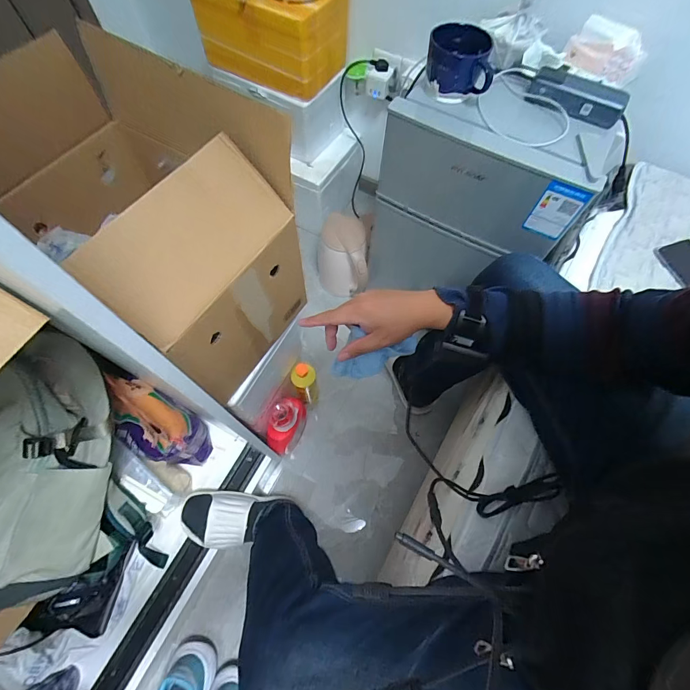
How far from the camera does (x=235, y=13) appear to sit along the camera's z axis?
0.920 meters

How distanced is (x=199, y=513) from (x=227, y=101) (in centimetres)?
76.9

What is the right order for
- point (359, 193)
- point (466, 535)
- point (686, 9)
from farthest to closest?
point (359, 193), point (686, 9), point (466, 535)

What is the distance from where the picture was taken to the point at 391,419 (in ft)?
3.488

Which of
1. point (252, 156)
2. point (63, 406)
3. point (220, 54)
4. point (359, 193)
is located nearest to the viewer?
point (252, 156)

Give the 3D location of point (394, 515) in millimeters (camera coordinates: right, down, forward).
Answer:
(133, 448, 956)

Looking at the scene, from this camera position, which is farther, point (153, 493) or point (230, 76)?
point (230, 76)

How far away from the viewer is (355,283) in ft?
3.681

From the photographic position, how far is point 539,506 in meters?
0.504

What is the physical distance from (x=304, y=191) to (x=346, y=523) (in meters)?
1.003

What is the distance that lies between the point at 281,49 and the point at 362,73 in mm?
250

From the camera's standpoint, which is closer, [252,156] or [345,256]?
[252,156]

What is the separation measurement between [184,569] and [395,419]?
2.057 ft

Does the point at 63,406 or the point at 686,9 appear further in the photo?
the point at 686,9

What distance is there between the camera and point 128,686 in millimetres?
718

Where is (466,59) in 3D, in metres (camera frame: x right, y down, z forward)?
(0.203, -0.478, 0.582)

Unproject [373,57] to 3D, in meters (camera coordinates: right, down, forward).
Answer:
(0.085, -0.836, 1.012)

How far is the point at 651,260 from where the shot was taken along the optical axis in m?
0.698

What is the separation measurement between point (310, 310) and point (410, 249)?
0.393 meters

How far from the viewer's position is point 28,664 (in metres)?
0.645

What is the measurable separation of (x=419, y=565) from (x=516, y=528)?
14.6 cm

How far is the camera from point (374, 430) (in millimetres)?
1055

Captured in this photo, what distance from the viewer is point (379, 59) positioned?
1.014 meters
